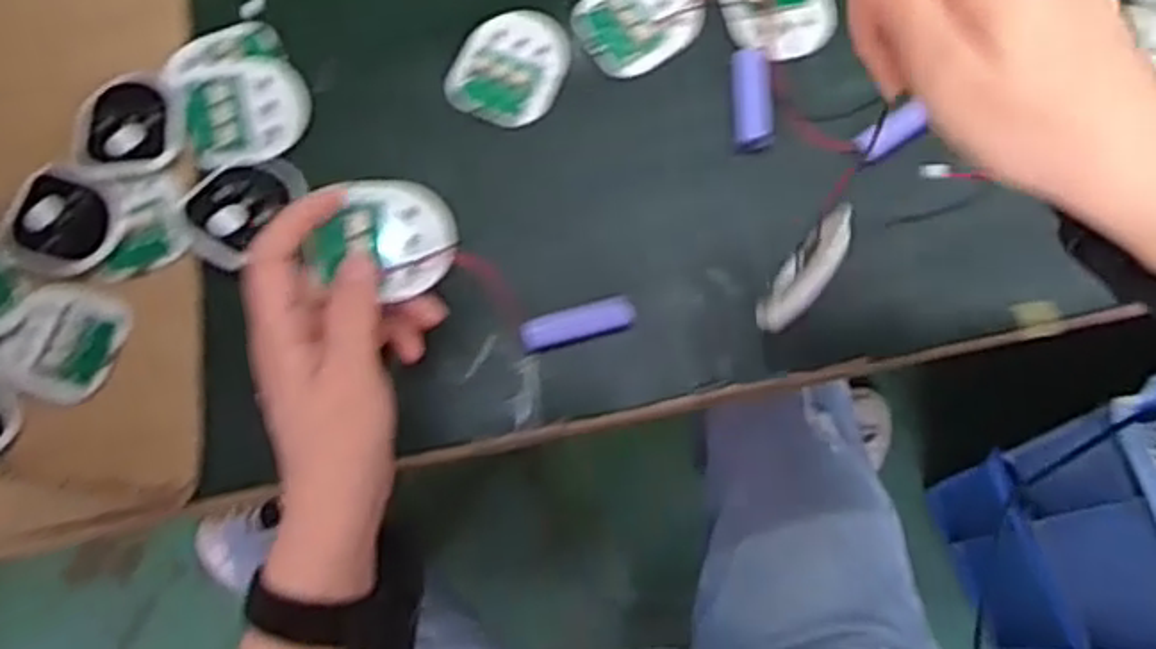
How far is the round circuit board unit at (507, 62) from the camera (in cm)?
52.1
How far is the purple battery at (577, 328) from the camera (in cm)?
48.0
